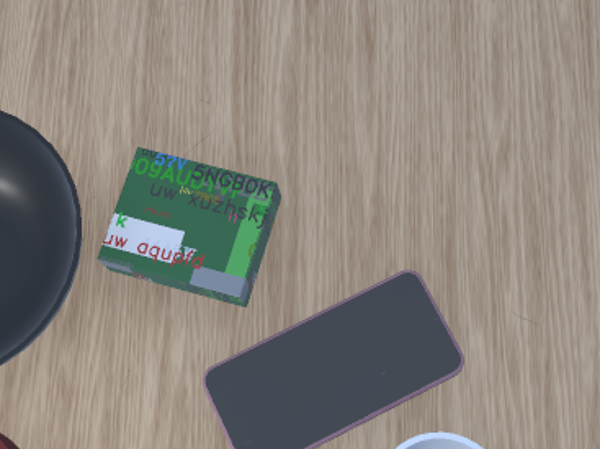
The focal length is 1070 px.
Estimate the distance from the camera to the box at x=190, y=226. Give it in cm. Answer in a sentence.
I'd say 62.9 centimetres.

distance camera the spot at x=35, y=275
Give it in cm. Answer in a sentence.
I'd estimate 65.4 centimetres.

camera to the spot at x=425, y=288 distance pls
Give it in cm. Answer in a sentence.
That's 62.8 centimetres.

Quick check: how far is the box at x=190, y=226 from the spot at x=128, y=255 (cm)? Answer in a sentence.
It comes to 3.9 centimetres.

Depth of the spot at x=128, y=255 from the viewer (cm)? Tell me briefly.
62.7 centimetres, roughly.

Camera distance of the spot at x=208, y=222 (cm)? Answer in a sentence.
It's about 62.8 centimetres away.

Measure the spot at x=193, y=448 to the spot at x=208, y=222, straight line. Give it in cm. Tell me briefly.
Around 13.0 centimetres, point to point.

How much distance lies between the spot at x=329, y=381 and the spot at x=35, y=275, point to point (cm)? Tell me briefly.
Best guess: 18.9 centimetres.

